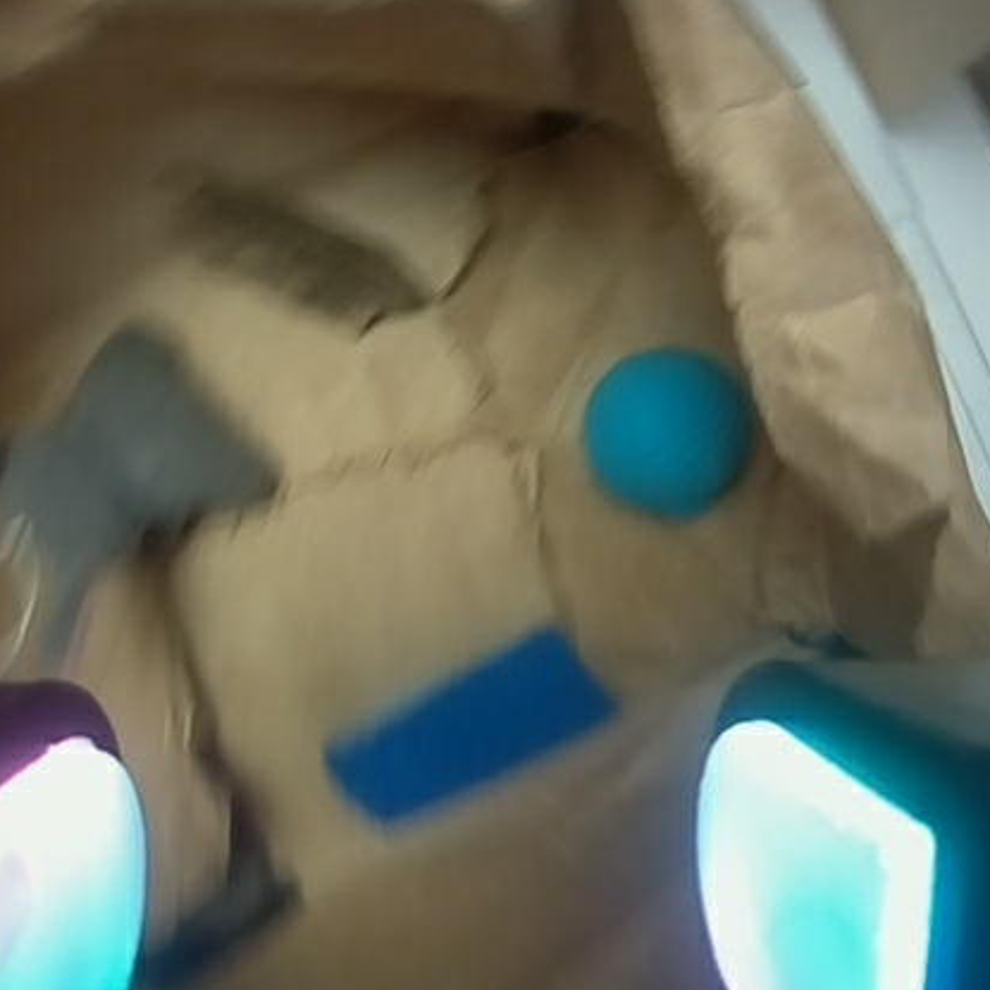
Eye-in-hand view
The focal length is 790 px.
**Question:** Edge to edge, how wide is the blue ball?
**Answer:** Maybe 0.042 metres.

**Question:** Give the depth of the blue ball relative to the camera.
**Answer:** It's 0.194 metres away.

